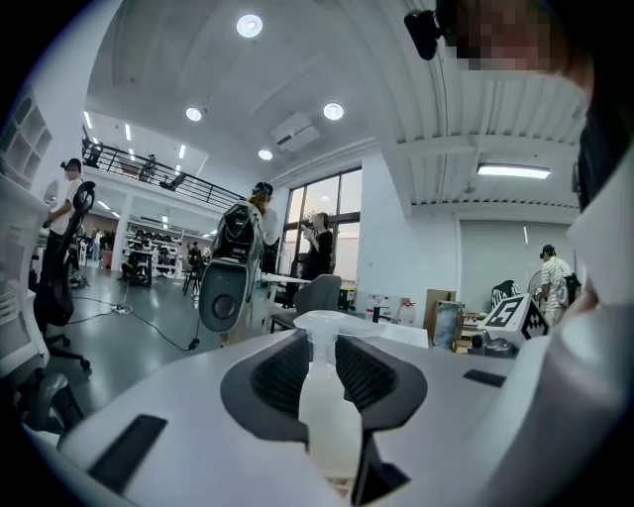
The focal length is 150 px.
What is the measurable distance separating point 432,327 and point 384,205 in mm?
3048

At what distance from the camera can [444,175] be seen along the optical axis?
6.118ft

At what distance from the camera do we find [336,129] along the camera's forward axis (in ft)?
12.48

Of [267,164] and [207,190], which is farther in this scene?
[267,164]

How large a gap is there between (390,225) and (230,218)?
3494 mm

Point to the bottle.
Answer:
[327,421]

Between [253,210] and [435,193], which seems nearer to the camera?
[253,210]

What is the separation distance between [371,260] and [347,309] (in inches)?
52.96

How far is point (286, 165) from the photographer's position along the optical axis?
569.4 cm

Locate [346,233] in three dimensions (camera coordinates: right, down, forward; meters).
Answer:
(0.825, -0.703, 4.588)

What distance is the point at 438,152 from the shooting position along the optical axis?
1.35m

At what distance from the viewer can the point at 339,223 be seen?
15.658ft

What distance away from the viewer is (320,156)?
14.799ft

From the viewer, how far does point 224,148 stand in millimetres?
4543

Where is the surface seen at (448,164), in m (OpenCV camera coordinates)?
(1.915, -1.359, 1.620)

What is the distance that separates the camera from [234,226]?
0.98 m

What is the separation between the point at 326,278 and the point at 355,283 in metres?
3.22

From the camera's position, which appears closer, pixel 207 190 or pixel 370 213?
pixel 370 213
